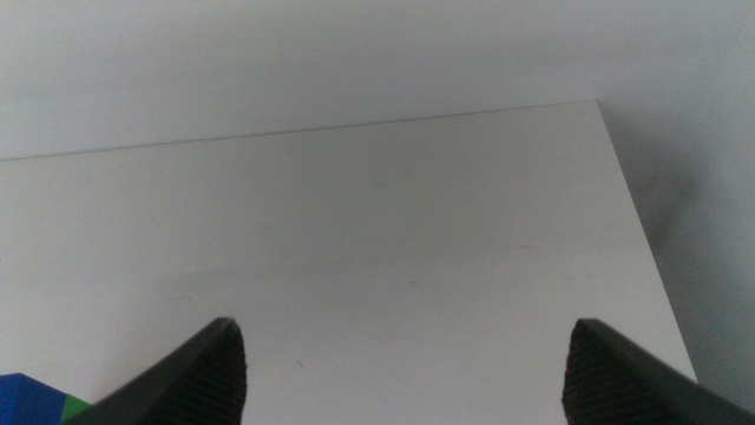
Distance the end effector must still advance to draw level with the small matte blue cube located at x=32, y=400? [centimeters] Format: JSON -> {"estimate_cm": 20.0}
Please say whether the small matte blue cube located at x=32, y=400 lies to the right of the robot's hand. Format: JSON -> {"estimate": false}
